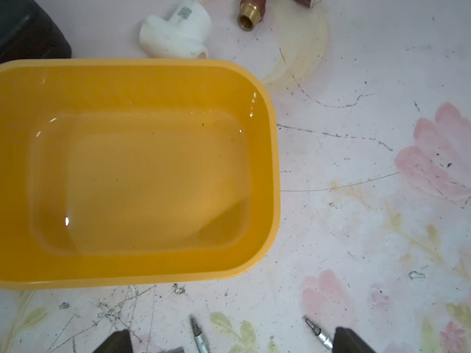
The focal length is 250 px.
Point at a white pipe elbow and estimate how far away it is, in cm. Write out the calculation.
Location: (173, 29)
Endpoints: (140, 28), (212, 29)
Size in pixels = sqrt((212 - 140)^2 + (29 - 28)^2) = 72 px
Physical size ≈ 6.8 cm
Distance from the camera = focal length * physical size / size in pixels = 250 * 6.8 / 72 = 23.6 cm
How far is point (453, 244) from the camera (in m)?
0.269
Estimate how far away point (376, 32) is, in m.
0.285
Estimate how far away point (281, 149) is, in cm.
26.7
